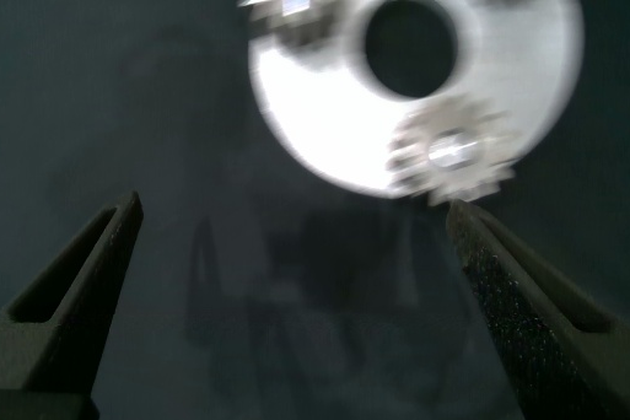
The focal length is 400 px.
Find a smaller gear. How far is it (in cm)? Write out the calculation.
Location: (451, 159)
Endpoints: (389, 156), (507, 144)
Apparent span = sqrt((507 - 389)^2 + (156 - 144)^2) = 119 px
True span: about 5.0 cm
Distance = focal length * true span / apparent span = 400 * 5.0 / 119 = 16.8 cm
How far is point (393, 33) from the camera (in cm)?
18.7
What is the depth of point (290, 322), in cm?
19.2
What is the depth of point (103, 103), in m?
0.202
